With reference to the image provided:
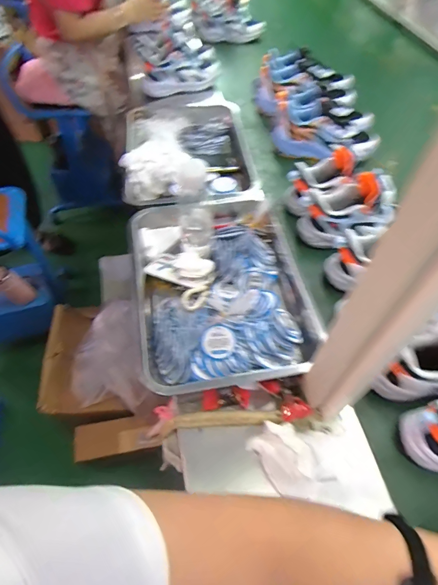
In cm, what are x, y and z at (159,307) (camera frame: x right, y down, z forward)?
(-9.1, 2.3, 54.9)

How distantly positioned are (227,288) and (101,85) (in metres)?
1.094

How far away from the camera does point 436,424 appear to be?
425mm

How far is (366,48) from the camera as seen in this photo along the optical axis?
1.491m

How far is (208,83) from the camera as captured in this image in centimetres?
97.4

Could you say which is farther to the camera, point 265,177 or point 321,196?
point 265,177

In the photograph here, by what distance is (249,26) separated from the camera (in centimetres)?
120.1

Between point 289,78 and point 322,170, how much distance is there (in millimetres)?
346

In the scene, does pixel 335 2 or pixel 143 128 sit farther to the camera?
pixel 335 2

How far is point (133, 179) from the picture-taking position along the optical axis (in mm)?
706

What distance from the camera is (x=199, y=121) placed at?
86.1 cm

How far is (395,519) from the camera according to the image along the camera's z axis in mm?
341

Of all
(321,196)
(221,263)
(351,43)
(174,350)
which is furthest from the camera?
(351,43)

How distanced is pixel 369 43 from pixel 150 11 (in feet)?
3.070

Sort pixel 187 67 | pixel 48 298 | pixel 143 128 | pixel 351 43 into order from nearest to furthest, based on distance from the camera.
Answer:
pixel 143 128 < pixel 187 67 < pixel 48 298 < pixel 351 43

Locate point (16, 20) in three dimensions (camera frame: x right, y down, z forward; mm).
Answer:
(-980, -1314, 1731)

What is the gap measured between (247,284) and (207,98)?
2.375 feet

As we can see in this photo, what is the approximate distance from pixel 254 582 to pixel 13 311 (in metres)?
1.061

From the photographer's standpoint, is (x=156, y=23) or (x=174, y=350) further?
(x=156, y=23)

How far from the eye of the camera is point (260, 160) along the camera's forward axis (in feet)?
2.819

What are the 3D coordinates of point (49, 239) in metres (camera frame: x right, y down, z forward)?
(-0.724, -0.227, 1.532)

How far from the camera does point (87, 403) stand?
916mm

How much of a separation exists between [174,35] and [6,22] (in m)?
1.315
